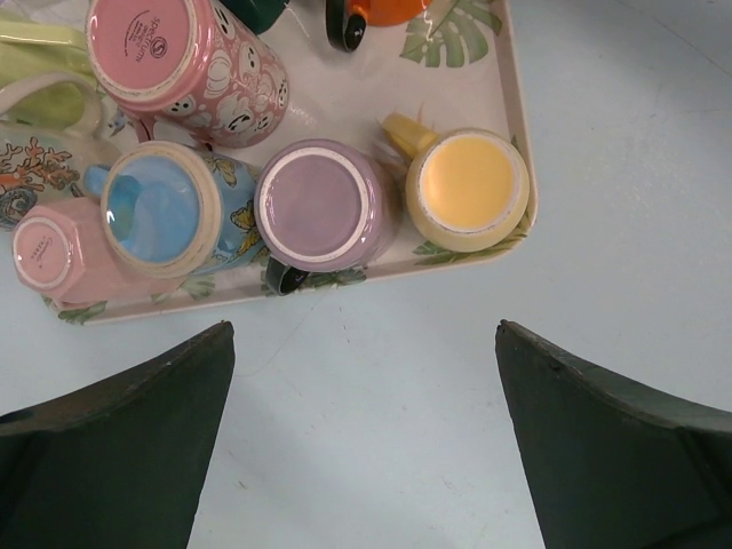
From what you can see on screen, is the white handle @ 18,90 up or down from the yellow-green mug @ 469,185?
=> up
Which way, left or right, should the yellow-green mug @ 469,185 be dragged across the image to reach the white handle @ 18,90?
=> left
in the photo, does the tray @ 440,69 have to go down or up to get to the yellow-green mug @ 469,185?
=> down
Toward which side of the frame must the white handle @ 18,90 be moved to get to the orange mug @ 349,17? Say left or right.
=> right
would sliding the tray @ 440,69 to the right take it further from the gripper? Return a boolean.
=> true
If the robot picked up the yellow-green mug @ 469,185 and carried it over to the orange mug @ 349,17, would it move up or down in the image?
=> up
